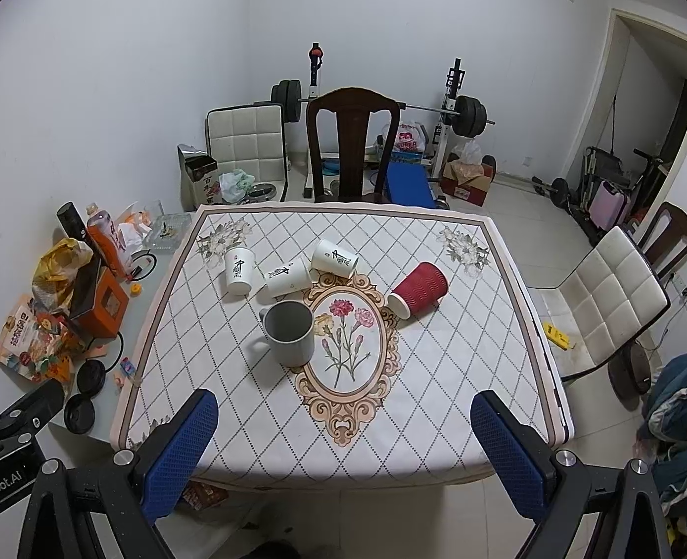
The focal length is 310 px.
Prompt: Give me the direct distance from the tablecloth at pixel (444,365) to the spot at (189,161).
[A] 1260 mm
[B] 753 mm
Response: A

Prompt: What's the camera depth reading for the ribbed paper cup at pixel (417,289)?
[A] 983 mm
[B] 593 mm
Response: B

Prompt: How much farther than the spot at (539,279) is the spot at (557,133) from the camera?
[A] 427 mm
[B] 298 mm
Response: A

